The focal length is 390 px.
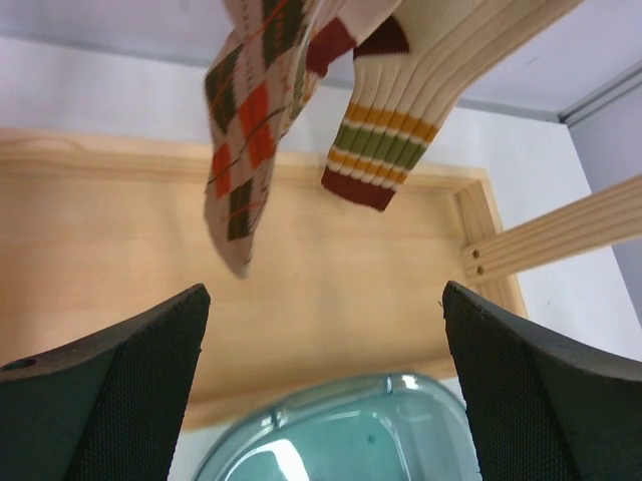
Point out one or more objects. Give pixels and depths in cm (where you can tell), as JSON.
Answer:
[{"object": "argyle sock", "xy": [251, 130]}, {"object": "striped sock cuff", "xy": [386, 150], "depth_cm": 33.0}]

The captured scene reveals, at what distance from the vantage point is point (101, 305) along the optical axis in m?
0.323

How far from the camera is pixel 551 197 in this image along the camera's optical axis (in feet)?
2.056

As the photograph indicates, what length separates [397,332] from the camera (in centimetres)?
42.9

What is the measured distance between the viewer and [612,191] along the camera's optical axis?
13.21 inches

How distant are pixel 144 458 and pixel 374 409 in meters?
0.332

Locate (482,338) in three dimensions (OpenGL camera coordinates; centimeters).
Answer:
(4.4, -2.7, -11.2)

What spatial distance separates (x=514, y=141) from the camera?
2.082ft

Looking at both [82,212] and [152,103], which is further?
[152,103]

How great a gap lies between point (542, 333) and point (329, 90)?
464 millimetres

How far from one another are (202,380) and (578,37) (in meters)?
0.646

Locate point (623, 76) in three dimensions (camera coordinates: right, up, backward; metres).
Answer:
(0.496, 0.277, -0.650)

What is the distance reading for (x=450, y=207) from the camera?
1.706 feet

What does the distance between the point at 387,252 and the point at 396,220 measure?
4.4cm

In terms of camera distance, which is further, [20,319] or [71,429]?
[20,319]

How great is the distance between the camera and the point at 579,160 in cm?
69.4

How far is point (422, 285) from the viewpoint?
1.516 feet

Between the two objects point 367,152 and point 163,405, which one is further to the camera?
point 367,152
